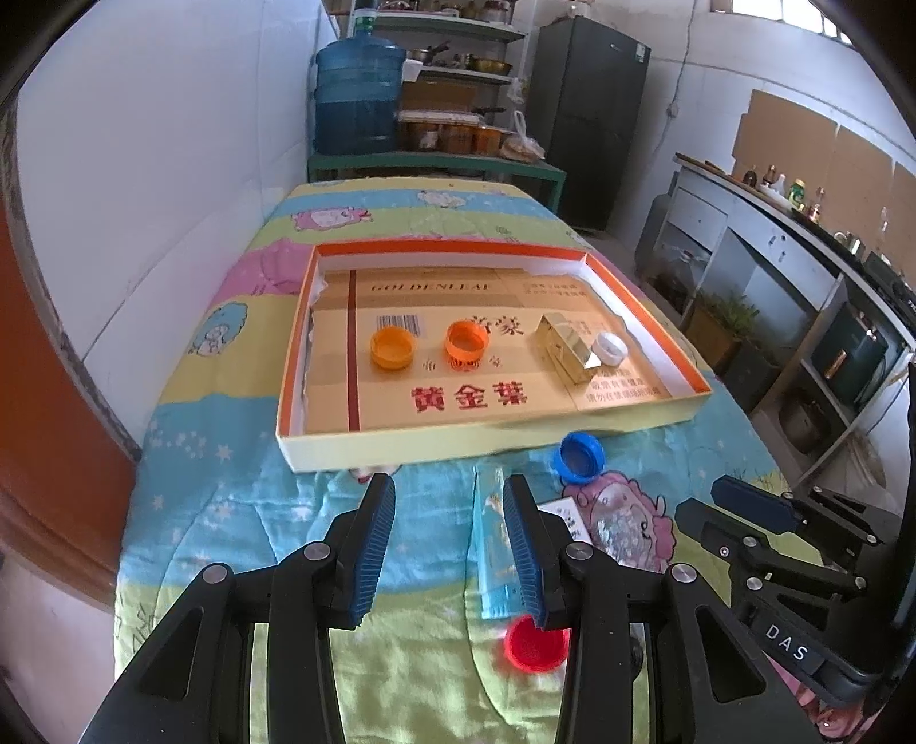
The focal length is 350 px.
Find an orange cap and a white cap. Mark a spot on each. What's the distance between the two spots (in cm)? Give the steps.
Orange cap: at (465, 337), depth ≈ 25.9 cm
White cap: at (608, 347), depth ≈ 27.0 cm
Gap across the image ≈ 11.9 cm
Depth gap = 27.0 - 25.9 = 1.1 cm
Distance = sqrt(gap across the image^2 + depth gap^2) = sqrt(11.9^2 + 1.1^2) = 12.0 cm
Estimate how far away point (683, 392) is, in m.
0.252
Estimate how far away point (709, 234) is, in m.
1.007
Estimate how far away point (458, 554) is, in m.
0.161
